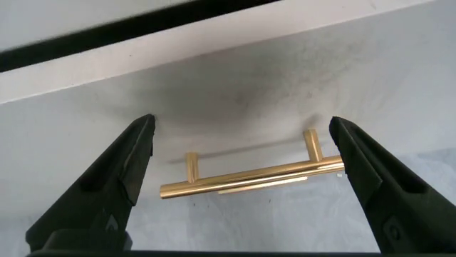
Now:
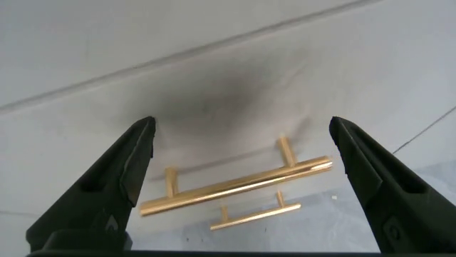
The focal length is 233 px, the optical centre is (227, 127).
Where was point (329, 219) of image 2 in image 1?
[332, 196]
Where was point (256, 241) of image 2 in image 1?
[260, 212]
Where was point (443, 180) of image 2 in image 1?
[451, 167]
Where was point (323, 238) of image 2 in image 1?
[325, 213]
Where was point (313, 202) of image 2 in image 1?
[319, 179]
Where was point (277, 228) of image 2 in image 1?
[281, 201]
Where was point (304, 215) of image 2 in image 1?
[309, 191]
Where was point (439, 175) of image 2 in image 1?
[449, 161]
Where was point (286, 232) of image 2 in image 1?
[289, 205]
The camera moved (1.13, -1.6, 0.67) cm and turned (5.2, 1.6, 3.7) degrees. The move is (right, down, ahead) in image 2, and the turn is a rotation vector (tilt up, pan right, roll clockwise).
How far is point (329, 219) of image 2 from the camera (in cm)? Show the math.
Match in image 1: (332, 196)
Lens distortion: small
Without the rotation = (332, 196) rotated by (-5.2, -1.6, -3.7) degrees = (332, 212)
Parallax in y = 212 − 219 = -7 px, too small to triangulate
Estimated depth ≈ 55.5 cm
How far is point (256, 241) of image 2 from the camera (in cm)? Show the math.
Match in image 1: (260, 212)
Lens distortion: small
Without the rotation = (260, 212) rotated by (-5.2, -1.6, -3.7) degrees = (261, 234)
Parallax in y = 234 − 241 = -7 px, too small to triangulate
Estimated depth ≈ 56.9 cm
